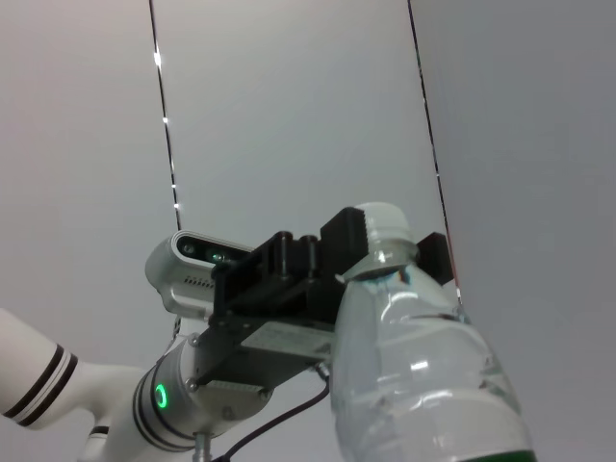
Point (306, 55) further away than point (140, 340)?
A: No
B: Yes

B

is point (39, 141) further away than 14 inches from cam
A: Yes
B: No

A

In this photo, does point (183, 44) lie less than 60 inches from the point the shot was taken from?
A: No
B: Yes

B

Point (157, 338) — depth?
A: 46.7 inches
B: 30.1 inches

B

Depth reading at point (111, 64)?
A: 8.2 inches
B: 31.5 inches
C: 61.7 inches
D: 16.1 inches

B

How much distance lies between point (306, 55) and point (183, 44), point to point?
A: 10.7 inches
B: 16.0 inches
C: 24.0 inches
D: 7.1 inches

D

